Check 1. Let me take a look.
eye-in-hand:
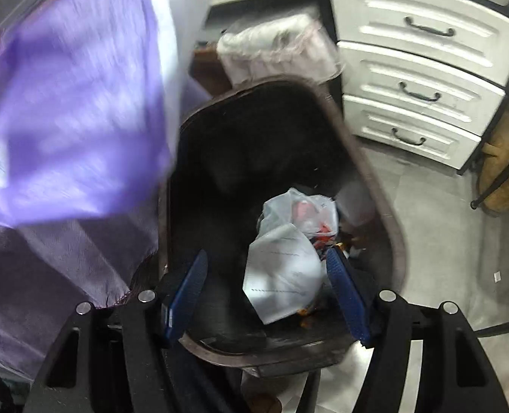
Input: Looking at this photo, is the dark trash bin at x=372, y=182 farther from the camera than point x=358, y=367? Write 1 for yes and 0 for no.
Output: 0
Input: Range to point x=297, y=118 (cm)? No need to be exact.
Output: roughly 29 cm
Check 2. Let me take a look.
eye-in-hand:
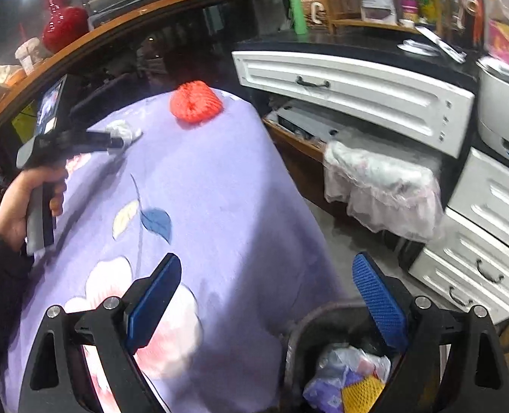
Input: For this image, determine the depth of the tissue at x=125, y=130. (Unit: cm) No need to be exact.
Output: roughly 33 cm
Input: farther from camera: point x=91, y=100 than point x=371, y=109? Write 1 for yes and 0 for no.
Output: 1
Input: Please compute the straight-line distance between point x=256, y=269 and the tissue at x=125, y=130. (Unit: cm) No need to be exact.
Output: roughly 32 cm
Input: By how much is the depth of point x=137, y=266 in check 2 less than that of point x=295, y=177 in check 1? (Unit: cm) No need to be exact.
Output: 24 cm
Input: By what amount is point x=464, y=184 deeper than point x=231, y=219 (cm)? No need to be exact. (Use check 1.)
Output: roughly 17 cm
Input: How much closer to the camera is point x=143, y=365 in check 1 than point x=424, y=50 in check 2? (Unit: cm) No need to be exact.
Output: 26 cm
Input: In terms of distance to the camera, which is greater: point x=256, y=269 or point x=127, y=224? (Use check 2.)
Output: point x=127, y=224
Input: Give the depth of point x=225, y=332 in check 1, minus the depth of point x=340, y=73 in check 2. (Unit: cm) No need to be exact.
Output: -23 cm
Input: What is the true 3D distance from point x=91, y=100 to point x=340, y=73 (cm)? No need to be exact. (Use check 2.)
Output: roughly 171 cm
